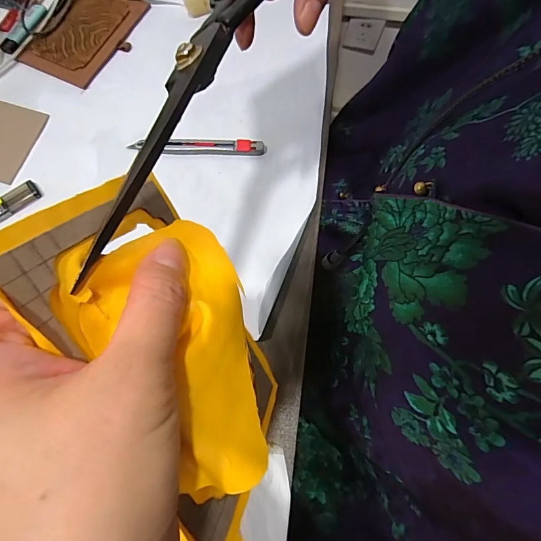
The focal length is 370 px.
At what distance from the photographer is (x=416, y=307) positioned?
24.4cm

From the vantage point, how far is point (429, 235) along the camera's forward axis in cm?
24.6

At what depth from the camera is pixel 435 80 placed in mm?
339

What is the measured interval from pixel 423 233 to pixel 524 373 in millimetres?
97

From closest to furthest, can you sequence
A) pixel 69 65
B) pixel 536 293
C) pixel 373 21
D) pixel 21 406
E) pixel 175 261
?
pixel 21 406
pixel 175 261
pixel 536 293
pixel 69 65
pixel 373 21

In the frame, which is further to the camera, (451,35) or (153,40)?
(153,40)

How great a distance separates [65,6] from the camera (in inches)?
18.06

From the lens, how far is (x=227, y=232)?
380mm

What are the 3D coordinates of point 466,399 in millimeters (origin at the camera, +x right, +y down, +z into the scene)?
(98, 66, 203)

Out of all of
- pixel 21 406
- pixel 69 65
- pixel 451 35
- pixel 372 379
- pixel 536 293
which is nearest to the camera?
pixel 21 406

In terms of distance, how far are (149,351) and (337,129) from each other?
42.0 cm

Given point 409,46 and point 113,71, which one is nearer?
point 409,46

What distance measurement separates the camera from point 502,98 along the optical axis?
0.792 feet

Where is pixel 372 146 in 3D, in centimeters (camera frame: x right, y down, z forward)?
(10.7, -13.5, 41.7)

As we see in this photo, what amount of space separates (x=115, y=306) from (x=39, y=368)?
37 mm

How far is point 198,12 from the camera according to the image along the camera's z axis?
1.541ft

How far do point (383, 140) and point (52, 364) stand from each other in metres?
0.386

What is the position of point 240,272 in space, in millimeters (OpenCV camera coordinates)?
(-31, 2, 362)

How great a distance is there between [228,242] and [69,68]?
30.6cm

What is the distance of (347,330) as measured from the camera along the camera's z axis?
36.0 cm

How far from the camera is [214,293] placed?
0.144 meters

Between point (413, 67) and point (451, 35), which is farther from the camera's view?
point (413, 67)

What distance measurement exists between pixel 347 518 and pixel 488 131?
1.071 ft
